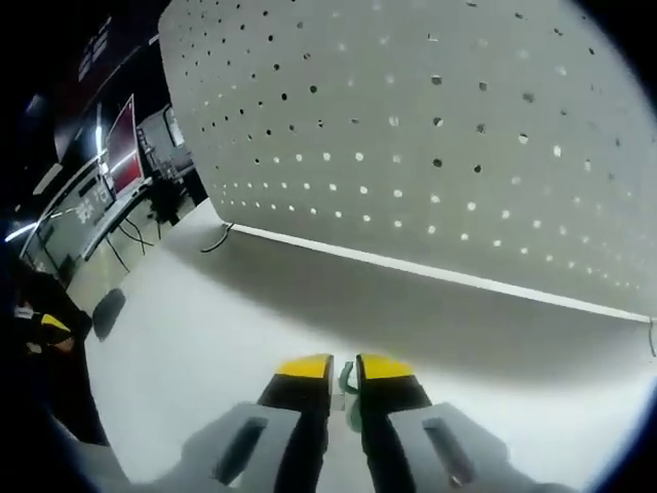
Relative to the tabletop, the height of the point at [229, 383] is 0 mm.
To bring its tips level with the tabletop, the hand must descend 22 mm.
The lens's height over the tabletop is 150 mm.
